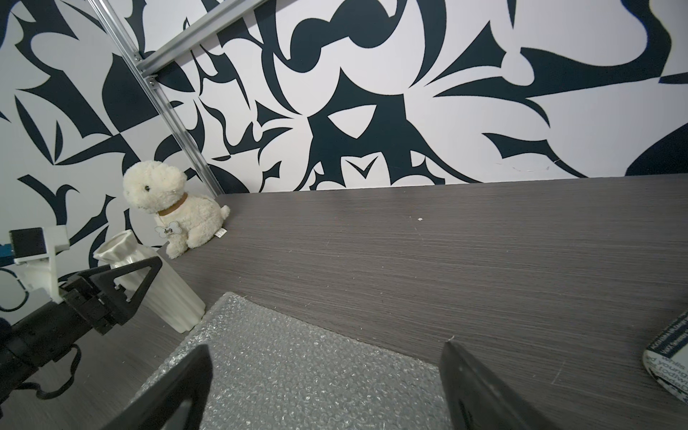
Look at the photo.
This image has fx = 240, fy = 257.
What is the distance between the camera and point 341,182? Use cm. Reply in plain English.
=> In this image, the depth of point 341,182 is roughly 64.3 centimetres.
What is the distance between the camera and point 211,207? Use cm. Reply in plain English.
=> In this image, the depth of point 211,207 is roughly 62.7 centimetres.
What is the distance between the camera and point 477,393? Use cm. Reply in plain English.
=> In this image, the depth of point 477,393 is roughly 7.3 centimetres.
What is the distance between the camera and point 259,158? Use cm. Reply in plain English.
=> In this image, the depth of point 259,158 is roughly 72.3 centimetres.
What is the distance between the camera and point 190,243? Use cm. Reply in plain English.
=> In this image, the depth of point 190,243 is roughly 62.8 centimetres.
